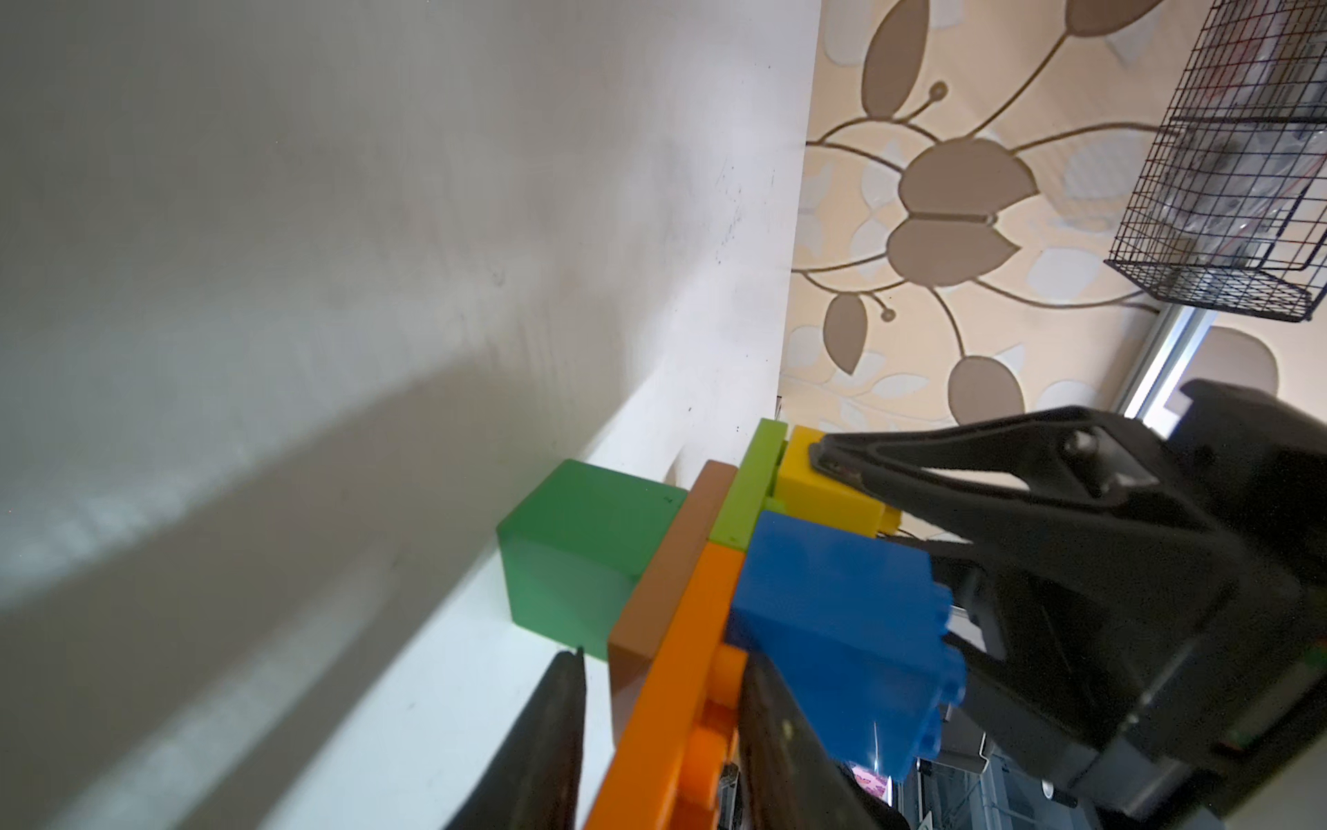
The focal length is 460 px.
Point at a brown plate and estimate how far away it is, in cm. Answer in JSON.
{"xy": [670, 574], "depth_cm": 10.1}
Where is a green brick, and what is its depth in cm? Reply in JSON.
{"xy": [582, 546], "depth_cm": 10.9}
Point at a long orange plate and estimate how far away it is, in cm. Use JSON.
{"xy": [676, 689], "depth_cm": 7.7}
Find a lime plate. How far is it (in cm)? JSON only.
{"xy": [755, 481], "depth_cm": 13.0}
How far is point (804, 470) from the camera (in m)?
0.145
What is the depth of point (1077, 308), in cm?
53.1
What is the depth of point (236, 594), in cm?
6.1
